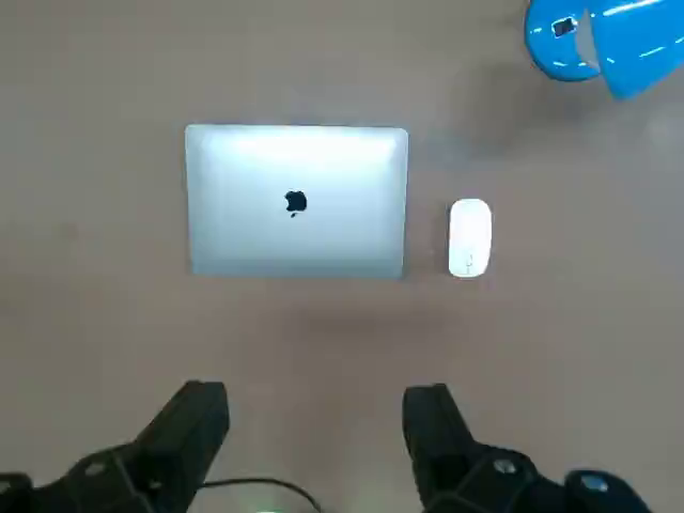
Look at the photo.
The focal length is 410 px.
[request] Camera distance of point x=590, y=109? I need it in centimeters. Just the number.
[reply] 56.2
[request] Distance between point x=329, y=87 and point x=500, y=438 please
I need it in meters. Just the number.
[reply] 0.593
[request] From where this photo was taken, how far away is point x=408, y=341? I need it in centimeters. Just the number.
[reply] 62.4
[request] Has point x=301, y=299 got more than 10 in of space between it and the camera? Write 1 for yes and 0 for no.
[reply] 1
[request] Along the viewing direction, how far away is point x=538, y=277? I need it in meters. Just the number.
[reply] 0.605
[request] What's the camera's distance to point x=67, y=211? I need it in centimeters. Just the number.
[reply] 58.7
